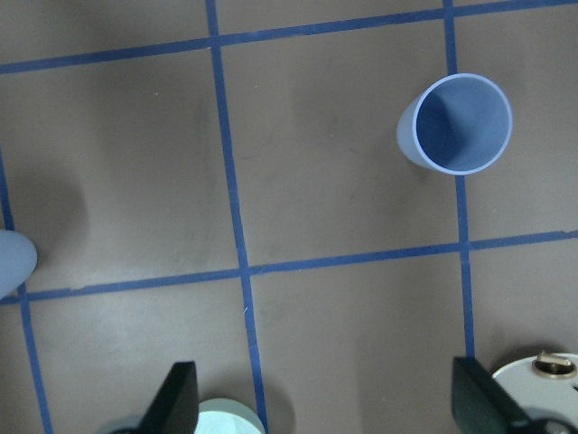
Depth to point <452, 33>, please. 16.7 in
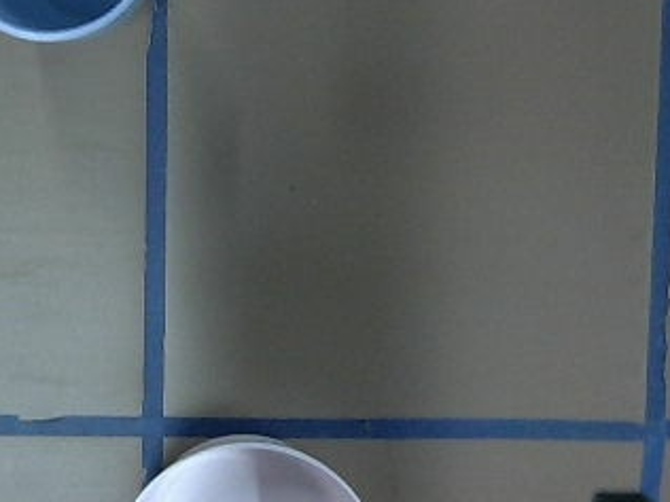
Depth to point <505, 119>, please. 18.7 in
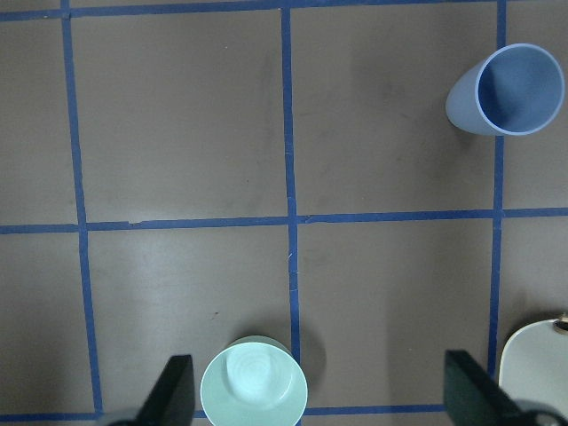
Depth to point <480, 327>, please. 19.4 in
